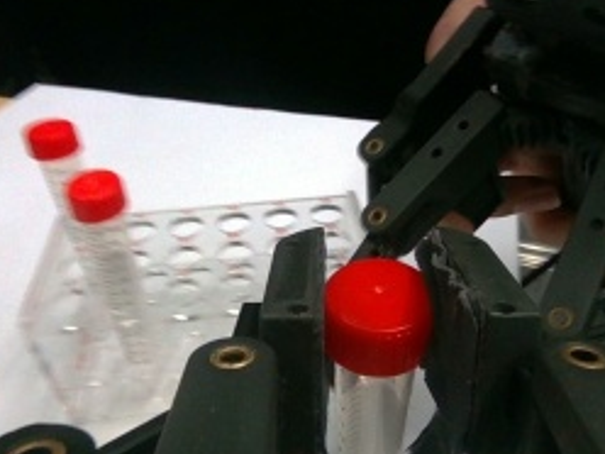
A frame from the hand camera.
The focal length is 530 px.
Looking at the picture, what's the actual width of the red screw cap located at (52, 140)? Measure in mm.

20 millimetres

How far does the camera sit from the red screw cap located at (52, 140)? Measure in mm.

225 millimetres

